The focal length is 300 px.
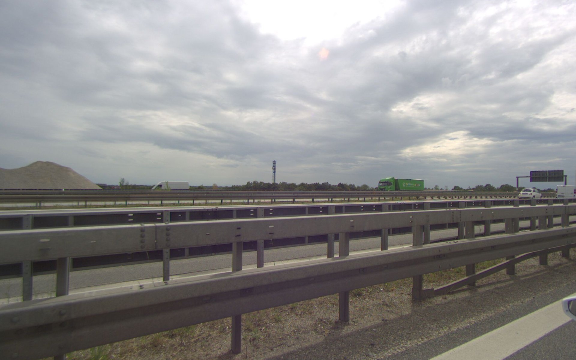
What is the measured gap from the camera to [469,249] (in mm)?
4174

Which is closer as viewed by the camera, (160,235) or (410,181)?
(160,235)

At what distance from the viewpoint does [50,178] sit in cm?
6371

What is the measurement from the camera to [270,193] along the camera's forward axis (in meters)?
22.8

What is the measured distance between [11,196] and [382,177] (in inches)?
2419

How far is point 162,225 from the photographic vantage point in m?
3.81

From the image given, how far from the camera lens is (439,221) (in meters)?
4.14

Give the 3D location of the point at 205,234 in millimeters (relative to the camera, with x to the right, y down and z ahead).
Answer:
(-2383, 1417, 8283)

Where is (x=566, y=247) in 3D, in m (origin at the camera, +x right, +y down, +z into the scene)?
(6.95, 1.57, 7.44)

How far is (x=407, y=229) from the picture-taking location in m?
4.14

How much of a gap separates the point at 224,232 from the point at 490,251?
6.60 m

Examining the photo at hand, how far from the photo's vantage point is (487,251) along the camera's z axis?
4.36 metres

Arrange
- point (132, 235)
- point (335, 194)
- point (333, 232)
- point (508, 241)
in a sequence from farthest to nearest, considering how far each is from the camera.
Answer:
point (335, 194)
point (132, 235)
point (508, 241)
point (333, 232)

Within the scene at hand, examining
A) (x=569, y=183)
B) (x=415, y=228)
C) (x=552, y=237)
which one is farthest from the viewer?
(x=569, y=183)

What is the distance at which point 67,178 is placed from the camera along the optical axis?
6599 cm

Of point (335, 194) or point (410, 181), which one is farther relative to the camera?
point (410, 181)

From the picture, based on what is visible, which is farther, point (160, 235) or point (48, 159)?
point (48, 159)

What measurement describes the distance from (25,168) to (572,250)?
86.1 metres

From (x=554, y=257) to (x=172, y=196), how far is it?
18551mm

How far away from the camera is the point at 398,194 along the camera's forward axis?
3102 centimetres

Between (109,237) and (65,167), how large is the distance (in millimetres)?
77015

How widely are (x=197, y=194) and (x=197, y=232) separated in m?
11.9

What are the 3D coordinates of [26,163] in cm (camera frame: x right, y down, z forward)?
(-5842, -407, 6534)
